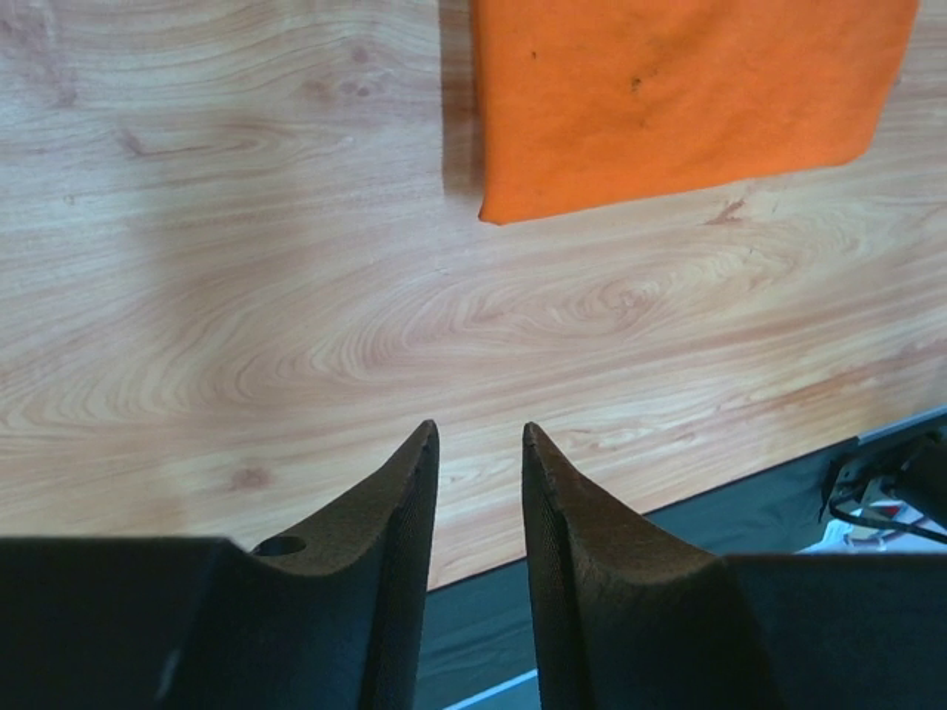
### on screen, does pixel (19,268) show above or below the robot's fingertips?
In the image, pixel (19,268) is above the robot's fingertips.

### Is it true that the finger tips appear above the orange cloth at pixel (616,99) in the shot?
No.

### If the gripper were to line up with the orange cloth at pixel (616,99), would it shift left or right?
Looks like right.

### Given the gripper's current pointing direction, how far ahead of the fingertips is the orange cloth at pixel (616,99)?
It's 131 millimetres.

